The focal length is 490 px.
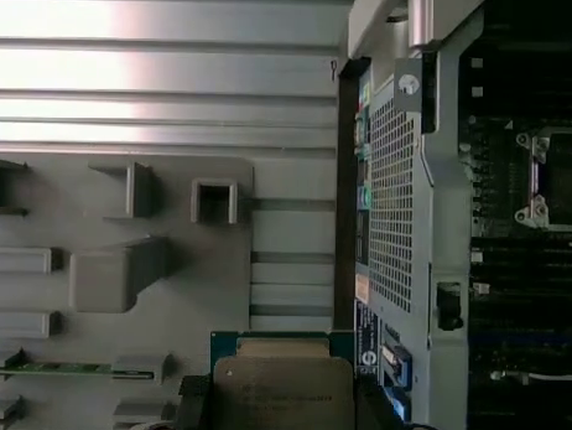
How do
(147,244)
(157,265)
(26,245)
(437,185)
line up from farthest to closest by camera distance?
1. (26,245)
2. (157,265)
3. (147,244)
4. (437,185)

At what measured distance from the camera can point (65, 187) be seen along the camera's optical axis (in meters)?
0.36

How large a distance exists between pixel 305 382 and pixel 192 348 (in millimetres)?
231

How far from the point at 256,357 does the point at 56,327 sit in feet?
0.87

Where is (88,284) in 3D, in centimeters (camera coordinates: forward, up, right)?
(22.2, -3.2, -9.1)

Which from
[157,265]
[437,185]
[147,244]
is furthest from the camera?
[157,265]

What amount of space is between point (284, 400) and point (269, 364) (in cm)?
1.2

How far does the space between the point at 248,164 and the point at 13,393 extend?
245 mm

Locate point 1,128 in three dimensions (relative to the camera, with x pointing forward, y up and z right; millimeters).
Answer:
(361, 67, -219)

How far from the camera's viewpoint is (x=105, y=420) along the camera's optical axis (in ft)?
1.18

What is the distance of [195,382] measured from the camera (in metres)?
0.15

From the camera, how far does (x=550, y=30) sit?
1.059 ft

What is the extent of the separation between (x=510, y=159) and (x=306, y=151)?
0.15 metres

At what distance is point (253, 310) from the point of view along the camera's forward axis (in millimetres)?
374

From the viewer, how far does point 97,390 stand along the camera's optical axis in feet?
1.18

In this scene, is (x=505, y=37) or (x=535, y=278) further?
(x=535, y=278)

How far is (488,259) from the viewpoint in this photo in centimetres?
36.2

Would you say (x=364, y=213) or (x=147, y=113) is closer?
(x=364, y=213)

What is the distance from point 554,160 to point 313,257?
0.19 m

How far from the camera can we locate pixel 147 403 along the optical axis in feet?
1.18

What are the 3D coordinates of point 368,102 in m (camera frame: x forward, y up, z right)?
(0.330, 0.075, 0.054)

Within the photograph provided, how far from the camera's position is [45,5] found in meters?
0.36
